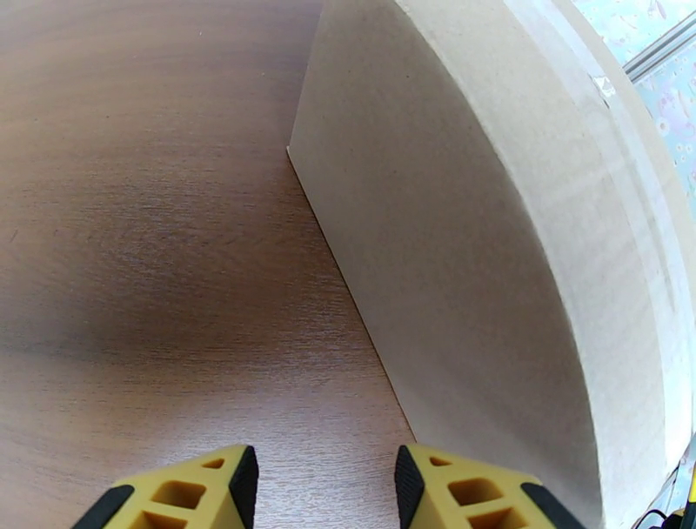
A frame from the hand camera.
**Question:** Work out how far the spot at pixel (x=435, y=326) is from the camera's viewpoint.
A. 14.3 cm B. 7.9 cm C. 4.4 cm D. 25.7 cm
**Answer:** A

**Question:** Please give distance of the spot at pixel (x=278, y=382) from the spot at pixel (x=389, y=182).
A. 13.4 cm B. 86.3 cm C. 46.4 cm D. 25.0 cm
**Answer:** A

**Question:** What's the camera depth reading for the spot at pixel (x=278, y=382)?
A. 10.4 cm B. 41.9 cm C. 20.8 cm D. 5.2 cm
**Answer:** C

**Question:** How far does the camera sit from the spot at pixel (x=598, y=272)?
A. 7.6 cm B. 15.3 cm
**Answer:** A

**Question:** Along the viewing direction, how far away is the spot at pixel (x=163, y=297)?
A. 20.1 cm B. 92.1 cm C. 43.0 cm
**Answer:** A

**Question:** Which one's nearer, the spot at pixel (x=493, y=329) or the spot at pixel (x=389, y=182)?
A. the spot at pixel (x=389, y=182) B. the spot at pixel (x=493, y=329)
**Answer:** B

